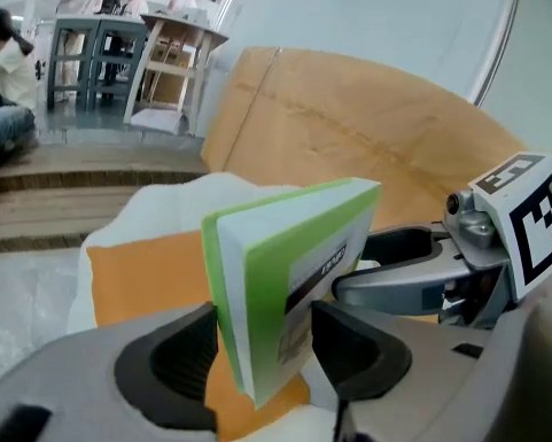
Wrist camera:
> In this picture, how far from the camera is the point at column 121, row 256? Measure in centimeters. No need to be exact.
29
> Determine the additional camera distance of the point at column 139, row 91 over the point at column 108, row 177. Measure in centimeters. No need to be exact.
62
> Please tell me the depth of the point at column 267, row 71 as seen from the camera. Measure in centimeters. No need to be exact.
68
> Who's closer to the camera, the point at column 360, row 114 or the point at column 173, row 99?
point at column 360, row 114
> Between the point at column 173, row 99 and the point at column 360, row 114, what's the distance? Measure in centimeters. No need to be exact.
222
